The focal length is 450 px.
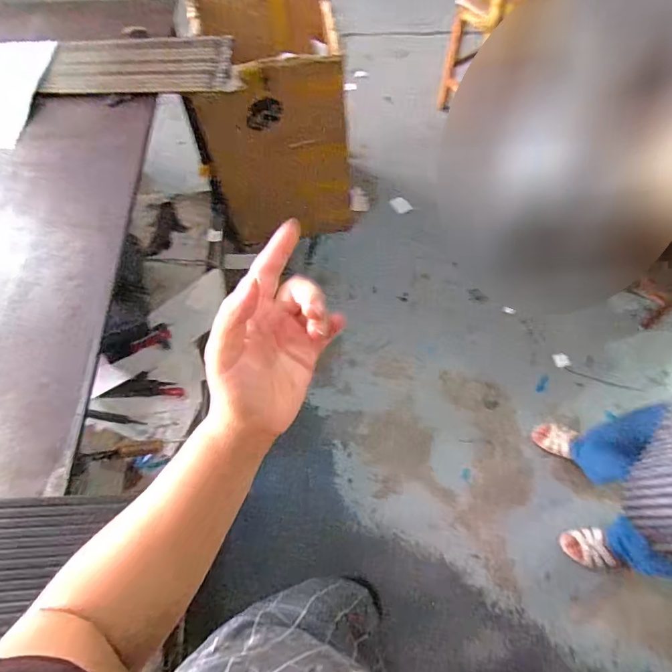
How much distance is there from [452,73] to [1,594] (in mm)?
2158

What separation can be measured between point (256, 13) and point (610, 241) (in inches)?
53.47

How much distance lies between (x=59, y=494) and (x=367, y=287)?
1.169m

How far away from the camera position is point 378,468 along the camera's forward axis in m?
1.279

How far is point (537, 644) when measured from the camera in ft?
3.556

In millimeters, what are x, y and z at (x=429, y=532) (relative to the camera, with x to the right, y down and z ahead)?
(247, 519, 1200)

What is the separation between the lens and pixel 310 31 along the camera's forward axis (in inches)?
58.04

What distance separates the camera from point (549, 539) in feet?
3.896

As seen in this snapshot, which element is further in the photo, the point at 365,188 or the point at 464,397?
the point at 365,188

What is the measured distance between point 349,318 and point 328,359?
22.5cm

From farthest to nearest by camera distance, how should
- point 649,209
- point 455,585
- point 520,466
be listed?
point 649,209, point 520,466, point 455,585

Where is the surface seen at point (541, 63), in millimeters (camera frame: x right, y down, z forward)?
(675, -895, 1491)

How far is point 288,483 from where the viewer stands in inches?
48.42

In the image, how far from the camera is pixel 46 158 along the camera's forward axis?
32.78 inches

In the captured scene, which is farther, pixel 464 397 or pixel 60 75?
pixel 464 397

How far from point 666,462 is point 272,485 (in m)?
0.877

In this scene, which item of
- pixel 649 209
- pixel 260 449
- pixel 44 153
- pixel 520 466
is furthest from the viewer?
pixel 649 209

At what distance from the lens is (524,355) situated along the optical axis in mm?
1504

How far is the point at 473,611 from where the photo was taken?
43.97 inches

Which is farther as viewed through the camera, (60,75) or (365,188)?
(365,188)

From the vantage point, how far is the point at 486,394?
1372mm

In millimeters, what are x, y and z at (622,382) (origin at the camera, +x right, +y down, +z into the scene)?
(845, 137, 1341)

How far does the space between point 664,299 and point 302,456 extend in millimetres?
1250
